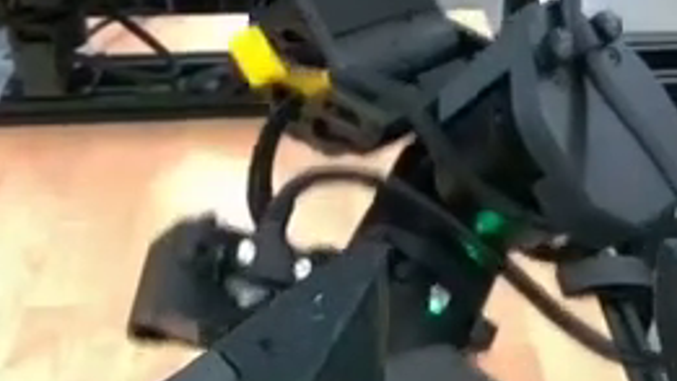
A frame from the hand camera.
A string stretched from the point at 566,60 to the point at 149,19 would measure 59.8 centimetres.
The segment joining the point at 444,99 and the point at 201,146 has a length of 38.1 centimetres.
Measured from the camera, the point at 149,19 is 78.2 centimetres away.
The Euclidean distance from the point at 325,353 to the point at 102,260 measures 47.9 centimetres.
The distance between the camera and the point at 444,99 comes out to 27.0 centimetres.
